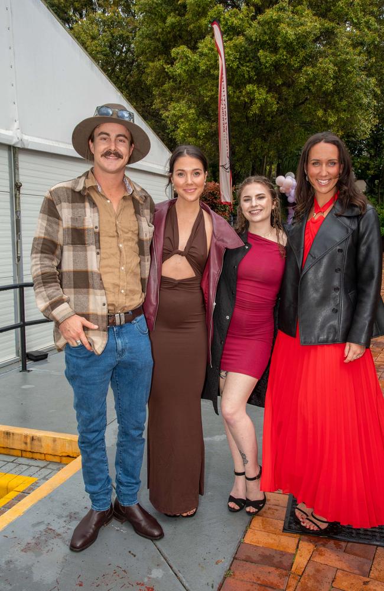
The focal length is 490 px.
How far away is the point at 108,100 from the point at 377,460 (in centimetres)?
697

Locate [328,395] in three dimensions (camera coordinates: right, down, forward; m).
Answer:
(0.73, 0.53, 2.62)

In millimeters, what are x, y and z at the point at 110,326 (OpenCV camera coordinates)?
(-411, 157, 2488)

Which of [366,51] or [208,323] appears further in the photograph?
[366,51]

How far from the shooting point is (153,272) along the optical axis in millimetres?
2645

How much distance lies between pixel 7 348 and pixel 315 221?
4.93m

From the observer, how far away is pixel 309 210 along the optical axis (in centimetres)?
284

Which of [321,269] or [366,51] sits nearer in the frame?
[321,269]

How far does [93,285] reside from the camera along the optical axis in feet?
7.98

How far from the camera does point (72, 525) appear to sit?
9.09 ft

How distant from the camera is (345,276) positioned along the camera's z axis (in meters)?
2.60

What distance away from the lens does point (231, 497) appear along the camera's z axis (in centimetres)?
297

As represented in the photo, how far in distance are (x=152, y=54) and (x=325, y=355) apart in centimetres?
1793

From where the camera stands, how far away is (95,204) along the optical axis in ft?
8.19

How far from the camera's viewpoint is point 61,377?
5621 mm

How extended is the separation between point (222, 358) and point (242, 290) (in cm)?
42

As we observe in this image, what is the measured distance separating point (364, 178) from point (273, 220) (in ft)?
70.2

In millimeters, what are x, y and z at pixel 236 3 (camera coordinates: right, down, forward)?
(1446, -9580, 16156)

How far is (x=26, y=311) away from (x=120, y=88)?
16.5m

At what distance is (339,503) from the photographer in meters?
2.62
